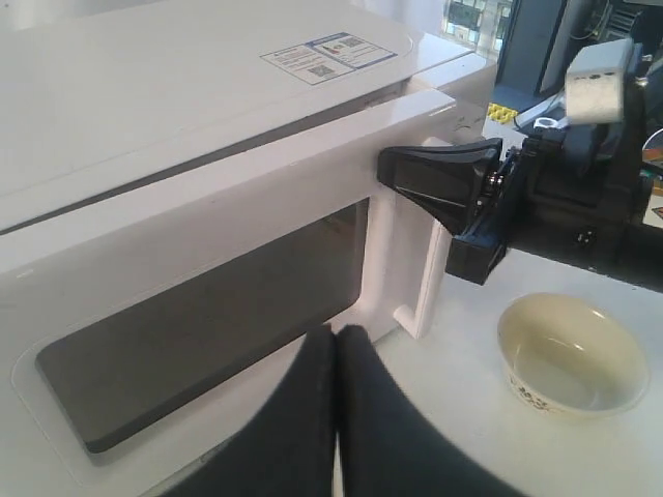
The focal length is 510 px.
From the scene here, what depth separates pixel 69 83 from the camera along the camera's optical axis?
0.364m

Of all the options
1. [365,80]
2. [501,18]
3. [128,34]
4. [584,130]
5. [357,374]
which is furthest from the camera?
[501,18]

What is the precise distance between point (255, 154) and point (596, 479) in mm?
363

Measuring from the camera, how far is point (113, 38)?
43.5 cm

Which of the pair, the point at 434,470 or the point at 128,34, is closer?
the point at 434,470

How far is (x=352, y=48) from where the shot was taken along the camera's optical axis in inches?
16.77

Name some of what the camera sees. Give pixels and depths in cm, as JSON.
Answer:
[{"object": "vertical handle", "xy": [432, 278], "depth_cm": 44.4}]

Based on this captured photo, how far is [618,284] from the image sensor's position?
583 millimetres

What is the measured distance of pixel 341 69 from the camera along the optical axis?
392mm

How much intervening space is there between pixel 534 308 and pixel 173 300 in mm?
343

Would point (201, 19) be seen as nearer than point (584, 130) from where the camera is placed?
No

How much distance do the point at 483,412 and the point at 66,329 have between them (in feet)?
1.145

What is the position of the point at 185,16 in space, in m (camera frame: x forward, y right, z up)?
(0.485, -0.135, 0.197)

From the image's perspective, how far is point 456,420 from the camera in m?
0.444

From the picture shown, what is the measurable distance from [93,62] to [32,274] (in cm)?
22.8

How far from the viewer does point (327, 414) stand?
8.1 centimetres

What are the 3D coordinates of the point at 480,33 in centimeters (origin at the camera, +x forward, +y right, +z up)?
(283.7, 83.1, 106.0)

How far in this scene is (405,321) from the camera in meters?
0.484
